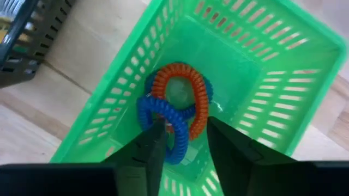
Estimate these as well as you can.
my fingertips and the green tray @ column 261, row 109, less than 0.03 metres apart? nope
